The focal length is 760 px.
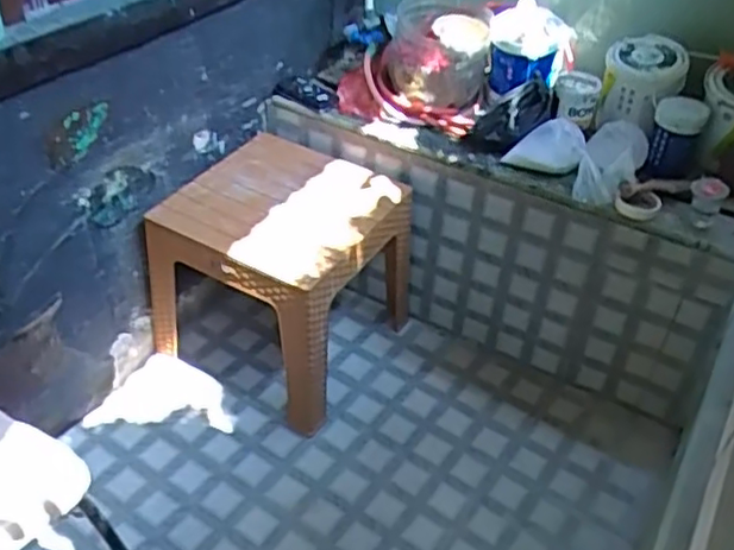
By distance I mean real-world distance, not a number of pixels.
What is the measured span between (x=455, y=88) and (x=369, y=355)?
729mm

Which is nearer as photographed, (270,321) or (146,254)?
(146,254)

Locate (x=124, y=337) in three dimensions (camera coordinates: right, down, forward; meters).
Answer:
(-0.597, 0.155, 1.865)

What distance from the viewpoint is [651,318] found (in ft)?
5.802

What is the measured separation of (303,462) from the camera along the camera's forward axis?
177.3 cm

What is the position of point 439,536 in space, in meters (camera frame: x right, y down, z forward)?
(0.159, 0.573, 1.659)

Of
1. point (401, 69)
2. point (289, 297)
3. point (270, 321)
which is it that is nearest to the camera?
point (289, 297)

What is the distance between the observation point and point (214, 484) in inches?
67.23

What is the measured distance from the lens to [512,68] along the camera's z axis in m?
1.779

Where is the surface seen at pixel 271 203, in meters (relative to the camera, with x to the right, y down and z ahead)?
(-0.216, -0.162, 1.725)

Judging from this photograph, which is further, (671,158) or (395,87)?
(395,87)

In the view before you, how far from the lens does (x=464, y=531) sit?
1.668 m

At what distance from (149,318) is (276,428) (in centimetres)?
41.0

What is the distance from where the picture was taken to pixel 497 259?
187.3 cm

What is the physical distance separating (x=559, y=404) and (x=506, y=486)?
0.813ft

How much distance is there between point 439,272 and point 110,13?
1.053 metres

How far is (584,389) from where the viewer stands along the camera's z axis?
78.25 inches

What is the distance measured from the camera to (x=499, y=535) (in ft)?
5.406

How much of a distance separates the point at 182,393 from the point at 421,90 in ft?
3.060

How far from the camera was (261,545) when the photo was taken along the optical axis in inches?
63.35

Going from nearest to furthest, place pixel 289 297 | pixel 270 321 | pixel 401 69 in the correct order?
pixel 289 297, pixel 401 69, pixel 270 321

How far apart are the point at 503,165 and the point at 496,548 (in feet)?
2.775

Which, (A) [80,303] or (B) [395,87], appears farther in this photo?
(B) [395,87]
